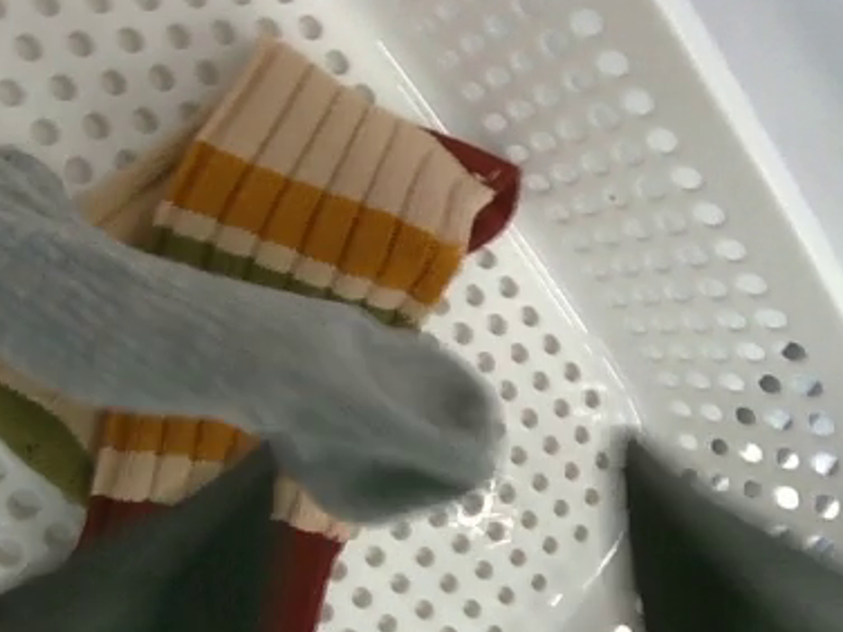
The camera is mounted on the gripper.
Operator: Imagine arms parked at each side of the frame. Which arm, left or right, would need to stretch less to reach the grey sock at pixel <104, 323>?
Robot: left
Operator: If this shot were displayed unmirrored, unlike a selfie preview, is the grey sock at pixel <104, 323> on the right or left of the striped sock at pixel <319, 187>?
Robot: left
